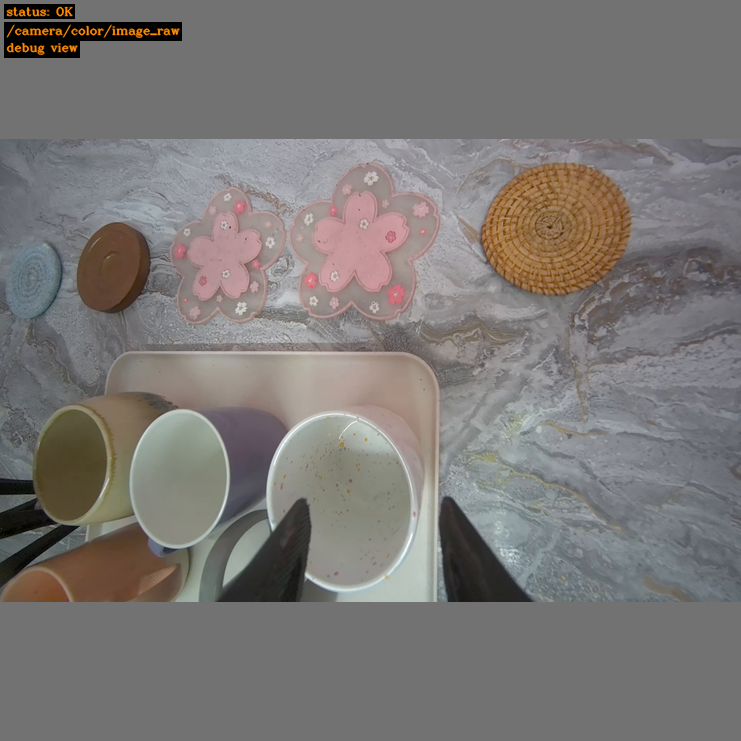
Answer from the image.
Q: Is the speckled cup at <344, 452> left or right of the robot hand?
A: Going by the photo, left.
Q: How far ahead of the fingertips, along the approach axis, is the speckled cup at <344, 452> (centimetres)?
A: Roughly 11.6cm ahead of the tips.
